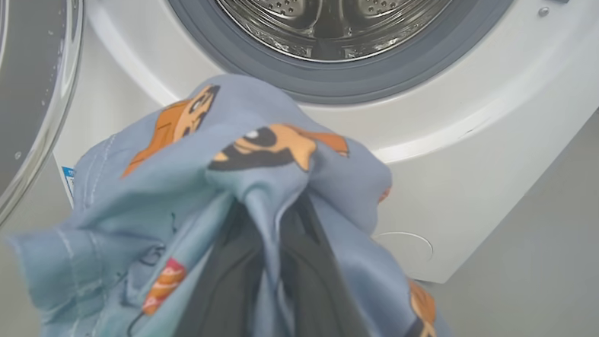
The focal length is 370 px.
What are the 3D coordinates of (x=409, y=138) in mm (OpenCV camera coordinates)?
(117, -33, 413)

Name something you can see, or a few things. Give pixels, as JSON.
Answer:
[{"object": "blue garment", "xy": [221, 175]}]

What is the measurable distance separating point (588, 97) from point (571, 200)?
22.67 inches

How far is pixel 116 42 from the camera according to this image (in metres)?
0.342

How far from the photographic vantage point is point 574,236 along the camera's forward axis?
2.442 feet

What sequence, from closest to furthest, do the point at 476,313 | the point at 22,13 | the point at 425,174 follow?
the point at 22,13 → the point at 425,174 → the point at 476,313

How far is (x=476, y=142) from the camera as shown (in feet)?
1.302

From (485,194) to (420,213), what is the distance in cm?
7.7

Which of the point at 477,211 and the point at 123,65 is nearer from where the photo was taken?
the point at 123,65

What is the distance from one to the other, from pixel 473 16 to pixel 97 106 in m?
0.378

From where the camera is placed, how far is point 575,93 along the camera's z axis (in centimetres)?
34.9

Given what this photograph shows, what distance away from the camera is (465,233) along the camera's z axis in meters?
0.505

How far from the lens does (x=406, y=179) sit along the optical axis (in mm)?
441

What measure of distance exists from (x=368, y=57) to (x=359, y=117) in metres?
0.064

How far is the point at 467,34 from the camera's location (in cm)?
33.1

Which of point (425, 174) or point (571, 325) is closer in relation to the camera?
point (425, 174)

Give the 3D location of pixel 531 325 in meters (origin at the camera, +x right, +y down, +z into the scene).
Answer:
(0.339, 0.228, 0.596)

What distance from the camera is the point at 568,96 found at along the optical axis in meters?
0.351
